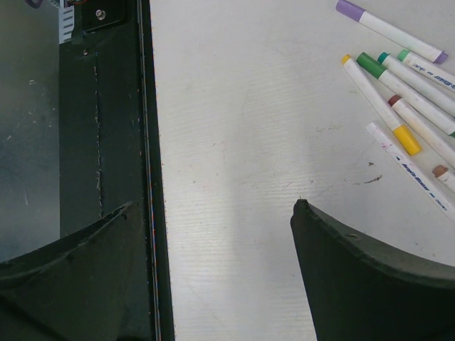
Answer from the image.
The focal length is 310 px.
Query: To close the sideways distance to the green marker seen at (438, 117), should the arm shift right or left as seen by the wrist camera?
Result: Right.
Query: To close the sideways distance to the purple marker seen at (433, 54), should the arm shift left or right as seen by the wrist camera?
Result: Right.
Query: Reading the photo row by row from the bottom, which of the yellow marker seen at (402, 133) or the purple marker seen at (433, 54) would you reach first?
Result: The yellow marker.
